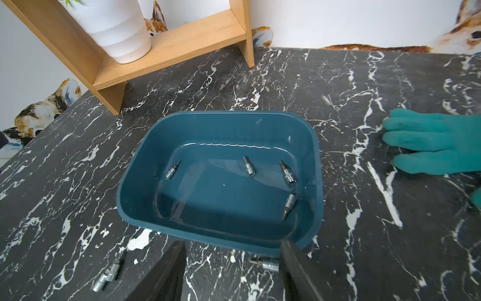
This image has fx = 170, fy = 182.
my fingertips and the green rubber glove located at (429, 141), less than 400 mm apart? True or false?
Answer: True.
